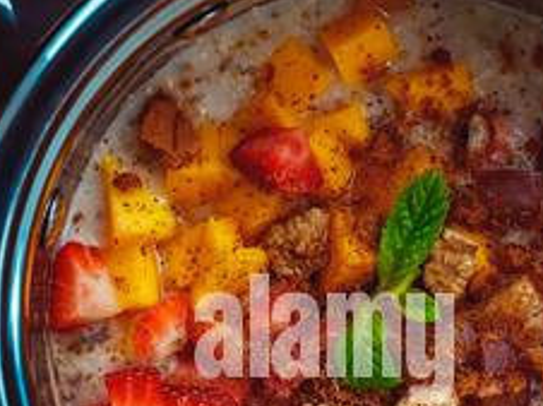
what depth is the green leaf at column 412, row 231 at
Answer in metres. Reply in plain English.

I'd estimate 0.400 m.

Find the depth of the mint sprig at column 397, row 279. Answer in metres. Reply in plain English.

I'd estimate 0.407 m.

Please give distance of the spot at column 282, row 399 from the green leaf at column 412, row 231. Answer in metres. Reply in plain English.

I'd say 0.047 m.

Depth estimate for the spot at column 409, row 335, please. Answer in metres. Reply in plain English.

About 0.412 m.

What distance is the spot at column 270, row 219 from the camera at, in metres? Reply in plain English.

About 0.413 m from the camera.

